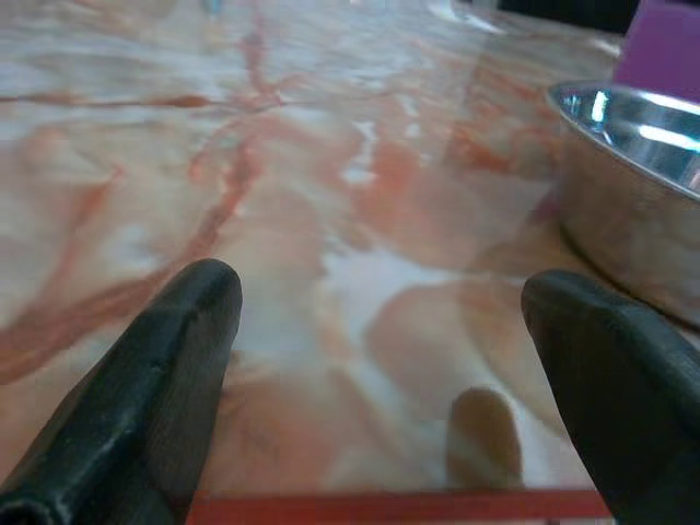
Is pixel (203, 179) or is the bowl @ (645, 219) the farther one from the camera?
pixel (203, 179)
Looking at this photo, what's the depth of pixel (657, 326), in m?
0.069m
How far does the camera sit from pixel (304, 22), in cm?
42.0cm
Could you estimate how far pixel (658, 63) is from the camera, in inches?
9.3in
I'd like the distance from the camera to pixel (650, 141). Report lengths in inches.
8.2in
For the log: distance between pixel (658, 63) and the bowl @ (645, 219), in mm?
157mm
